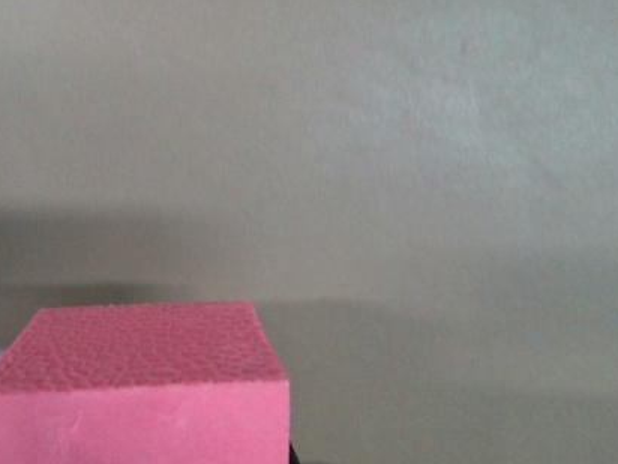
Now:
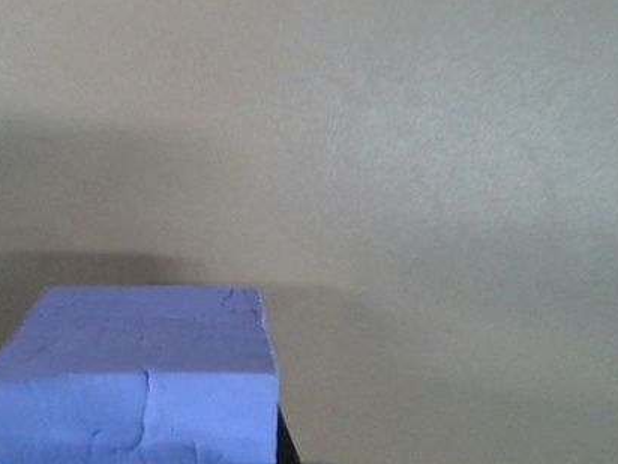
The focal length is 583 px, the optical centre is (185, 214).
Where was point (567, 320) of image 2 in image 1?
[574, 21]
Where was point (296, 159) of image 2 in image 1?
out of view
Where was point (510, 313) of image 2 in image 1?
[515, 22]
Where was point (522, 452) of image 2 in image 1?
[550, 165]
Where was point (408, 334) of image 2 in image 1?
[416, 59]
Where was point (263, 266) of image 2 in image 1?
[265, 13]
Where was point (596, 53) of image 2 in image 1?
out of view
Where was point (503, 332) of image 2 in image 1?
[510, 43]
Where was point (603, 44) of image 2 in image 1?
out of view
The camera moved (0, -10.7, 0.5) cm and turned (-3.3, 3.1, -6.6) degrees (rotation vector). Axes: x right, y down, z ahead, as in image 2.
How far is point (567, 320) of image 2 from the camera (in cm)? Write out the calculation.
Match in image 1: (574, 21)
Lens distortion: small
Corrected for the turn = (574, 21) rotated by (3.3, -3.1, 6.6) degrees = (557, 34)
Parallax in y = 34 - 320 = -286 px
Pixels from centre = 34 - 214 = -180 px
Depth = (focal length * move down - pixels from centre * move ahead) / parallax = (583 * (-10.7) - (-180) * 0.5) / (-286) = (-6238.1 - (-90)) / (-286) = -6148.1 / (-286) = 21.5 cm
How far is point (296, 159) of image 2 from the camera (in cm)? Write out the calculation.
Match in image 1: out of view, so can't triangulate
Estimated depth: about 21.2 cm
